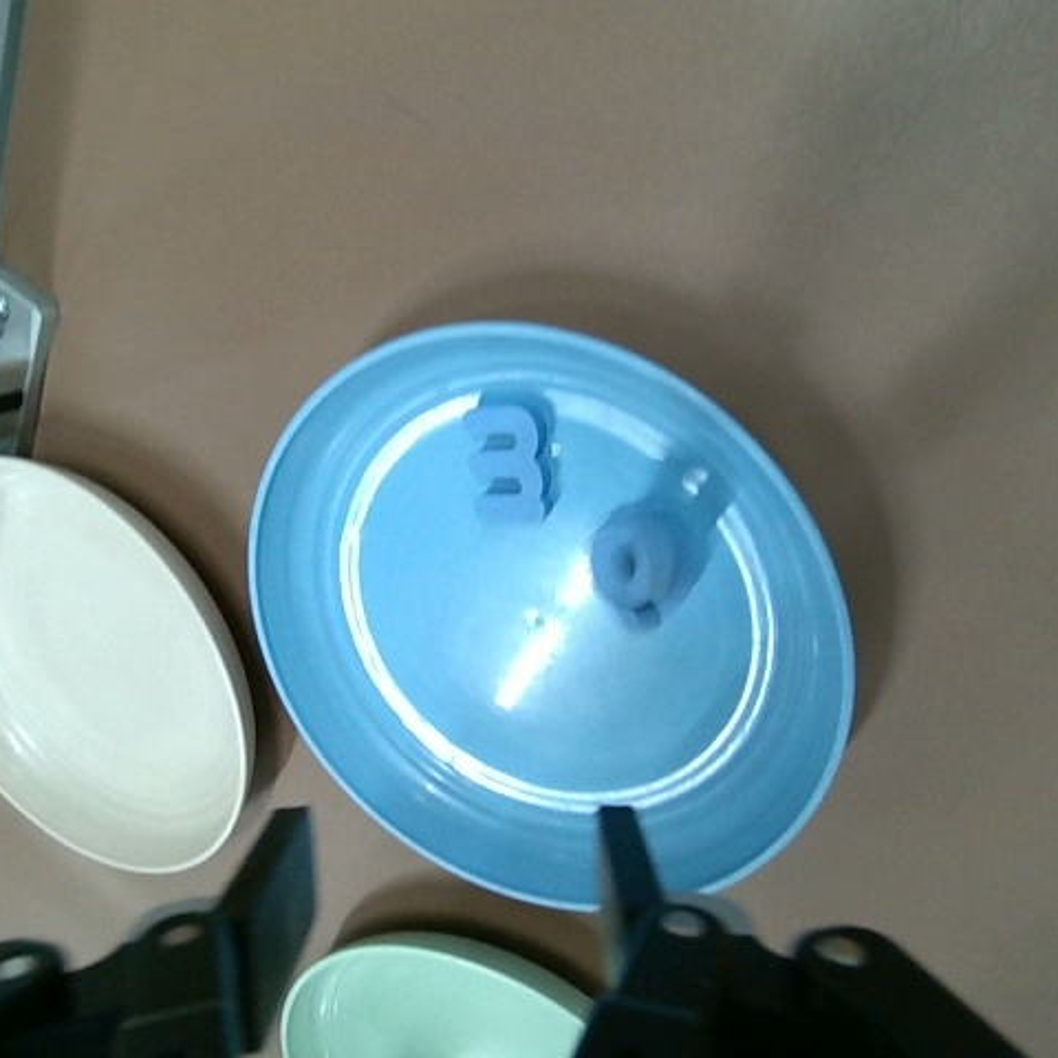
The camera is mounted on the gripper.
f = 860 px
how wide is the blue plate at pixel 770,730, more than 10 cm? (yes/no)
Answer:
Yes
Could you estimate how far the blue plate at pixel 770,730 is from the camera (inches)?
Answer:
About 10.0 in
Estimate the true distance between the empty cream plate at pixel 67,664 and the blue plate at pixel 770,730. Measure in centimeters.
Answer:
About 31.4 cm
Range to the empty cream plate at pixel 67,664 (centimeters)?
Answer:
About 39.2 cm
